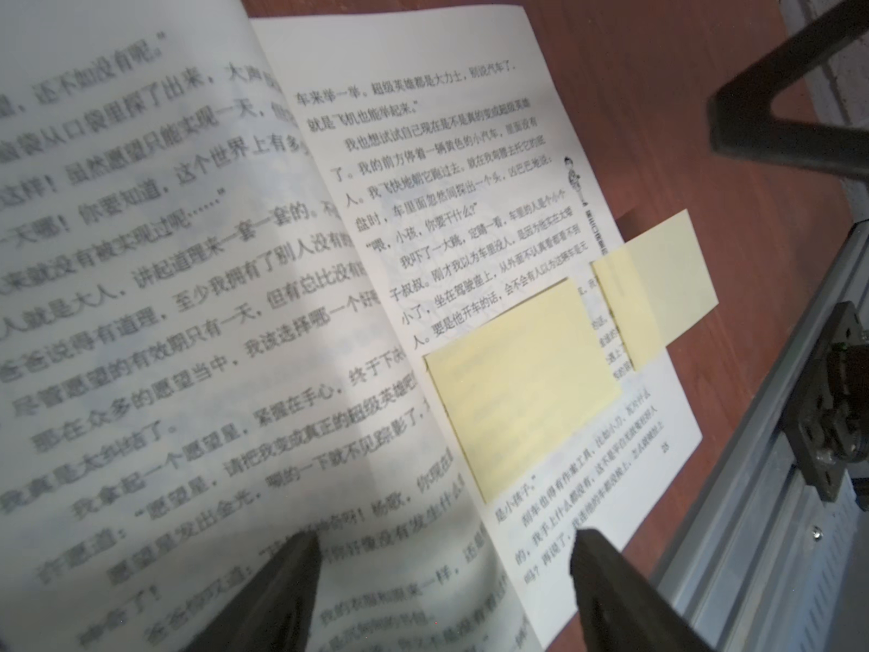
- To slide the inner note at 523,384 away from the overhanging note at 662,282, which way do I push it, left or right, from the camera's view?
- left
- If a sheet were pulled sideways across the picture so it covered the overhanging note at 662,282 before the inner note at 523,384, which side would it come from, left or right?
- right
